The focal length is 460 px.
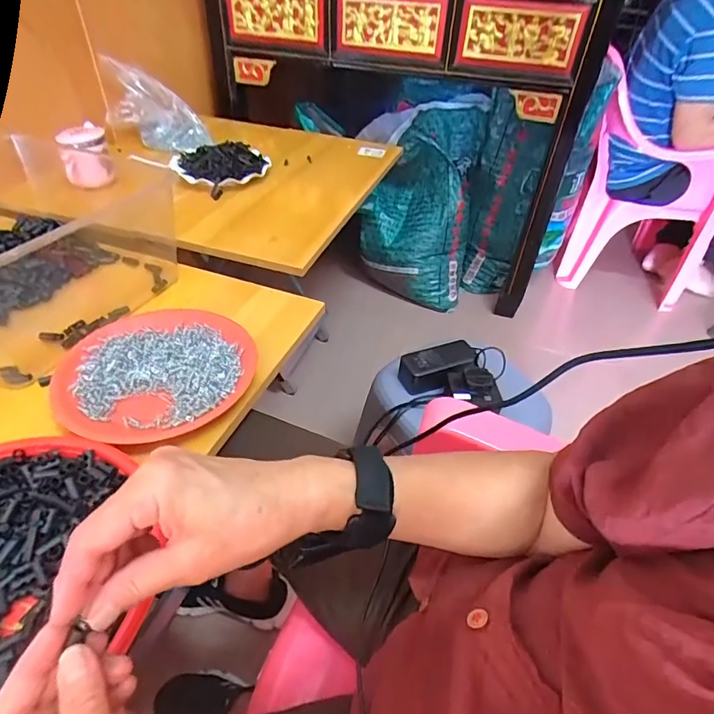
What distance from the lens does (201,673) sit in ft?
2.326

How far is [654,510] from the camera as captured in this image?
213 millimetres

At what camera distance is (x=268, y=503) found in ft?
0.805

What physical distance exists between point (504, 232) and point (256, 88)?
81.0 centimetres

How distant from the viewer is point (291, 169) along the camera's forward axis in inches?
48.31

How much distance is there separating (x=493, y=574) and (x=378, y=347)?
1095mm

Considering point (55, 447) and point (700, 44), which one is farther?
point (700, 44)

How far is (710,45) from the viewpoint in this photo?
1068mm

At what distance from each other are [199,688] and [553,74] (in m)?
1.331

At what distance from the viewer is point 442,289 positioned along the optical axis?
1.443 meters

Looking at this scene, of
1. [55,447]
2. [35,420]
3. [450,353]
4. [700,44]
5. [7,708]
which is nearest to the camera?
[7,708]

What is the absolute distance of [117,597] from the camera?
23.5 centimetres

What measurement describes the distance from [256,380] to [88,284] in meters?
0.293

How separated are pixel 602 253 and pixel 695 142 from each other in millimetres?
417

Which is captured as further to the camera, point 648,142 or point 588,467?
point 648,142

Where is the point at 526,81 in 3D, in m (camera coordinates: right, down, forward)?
(0.383, -0.622, 1.041)

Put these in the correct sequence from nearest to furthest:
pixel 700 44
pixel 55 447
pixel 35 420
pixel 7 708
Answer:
1. pixel 7 708
2. pixel 55 447
3. pixel 35 420
4. pixel 700 44

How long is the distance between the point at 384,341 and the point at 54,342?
97.5 cm

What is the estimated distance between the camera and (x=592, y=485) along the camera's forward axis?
25.9 cm

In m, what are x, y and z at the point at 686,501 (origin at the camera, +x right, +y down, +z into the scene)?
(0.143, 0.063, 0.201)

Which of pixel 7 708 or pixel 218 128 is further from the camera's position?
pixel 218 128

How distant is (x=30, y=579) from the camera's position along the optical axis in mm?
326

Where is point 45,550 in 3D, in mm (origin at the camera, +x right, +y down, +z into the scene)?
(-228, 141, 336)
